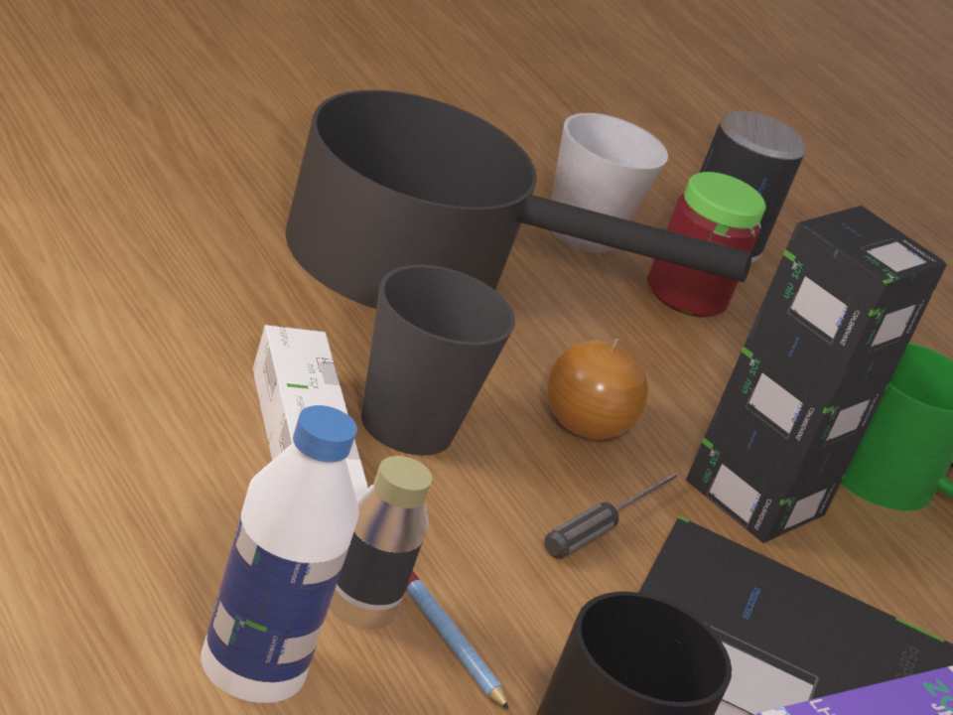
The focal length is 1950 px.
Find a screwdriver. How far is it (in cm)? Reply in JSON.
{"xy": [589, 525], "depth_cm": 122.7}
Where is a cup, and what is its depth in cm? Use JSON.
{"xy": [603, 176], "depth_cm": 152.3}
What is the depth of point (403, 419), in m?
1.249
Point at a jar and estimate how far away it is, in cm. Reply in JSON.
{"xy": [715, 220], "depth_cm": 148.4}
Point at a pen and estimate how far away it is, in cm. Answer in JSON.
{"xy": [456, 641], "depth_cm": 111.2}
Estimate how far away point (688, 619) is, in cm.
102.1
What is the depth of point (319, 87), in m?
1.678
